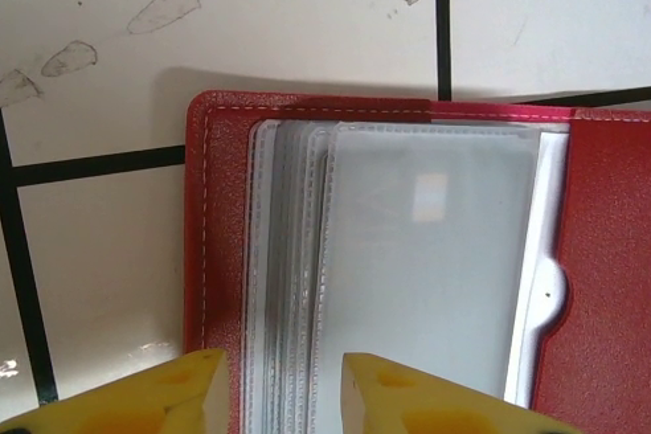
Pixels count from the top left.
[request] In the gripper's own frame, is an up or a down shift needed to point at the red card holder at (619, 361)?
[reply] down
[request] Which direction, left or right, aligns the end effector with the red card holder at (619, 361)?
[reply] right
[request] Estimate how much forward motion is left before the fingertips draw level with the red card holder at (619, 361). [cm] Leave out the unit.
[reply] 4.5
